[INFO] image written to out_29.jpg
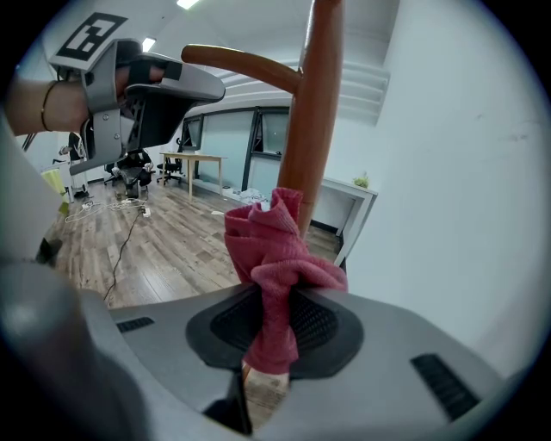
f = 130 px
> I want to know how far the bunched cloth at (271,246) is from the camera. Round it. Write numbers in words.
nine centimetres
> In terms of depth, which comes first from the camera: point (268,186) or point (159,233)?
point (159,233)
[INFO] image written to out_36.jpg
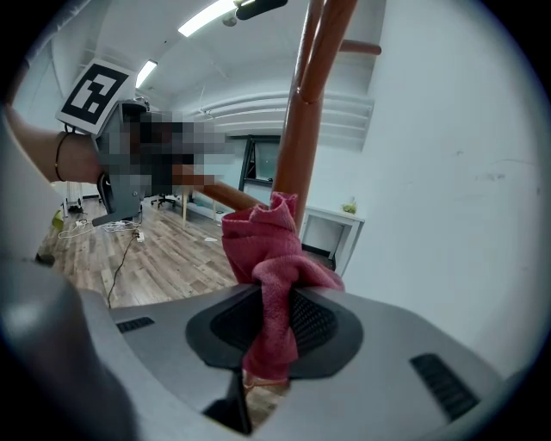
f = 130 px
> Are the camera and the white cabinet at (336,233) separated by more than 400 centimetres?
no
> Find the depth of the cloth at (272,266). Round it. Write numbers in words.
nine centimetres
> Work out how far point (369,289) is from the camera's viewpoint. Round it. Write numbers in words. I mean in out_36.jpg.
fifty-three centimetres
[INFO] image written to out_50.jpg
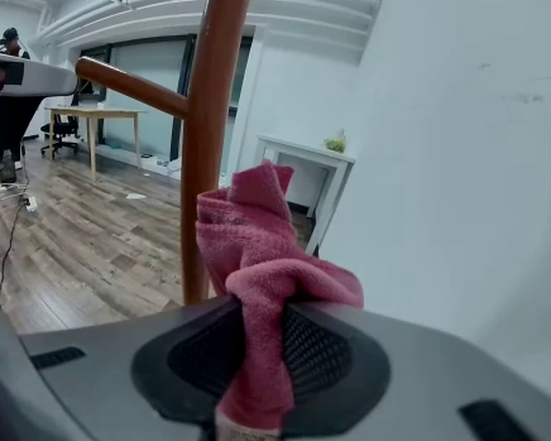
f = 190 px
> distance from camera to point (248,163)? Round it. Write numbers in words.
two hundred fifteen centimetres
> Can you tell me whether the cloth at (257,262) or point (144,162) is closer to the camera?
the cloth at (257,262)
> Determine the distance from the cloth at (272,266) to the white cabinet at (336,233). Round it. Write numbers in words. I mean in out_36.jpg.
two hundred fourteen centimetres
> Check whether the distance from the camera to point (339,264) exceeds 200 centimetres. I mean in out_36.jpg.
no
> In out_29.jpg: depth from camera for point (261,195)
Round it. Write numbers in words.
two hundred ninety-one centimetres
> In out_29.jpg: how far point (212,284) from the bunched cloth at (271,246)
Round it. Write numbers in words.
eighty-nine centimetres
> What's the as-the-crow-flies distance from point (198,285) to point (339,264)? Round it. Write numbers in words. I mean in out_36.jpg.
one hundred twenty-eight centimetres
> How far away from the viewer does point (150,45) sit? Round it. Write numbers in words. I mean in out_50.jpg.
two hundred five centimetres
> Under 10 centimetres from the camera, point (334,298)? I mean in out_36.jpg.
yes
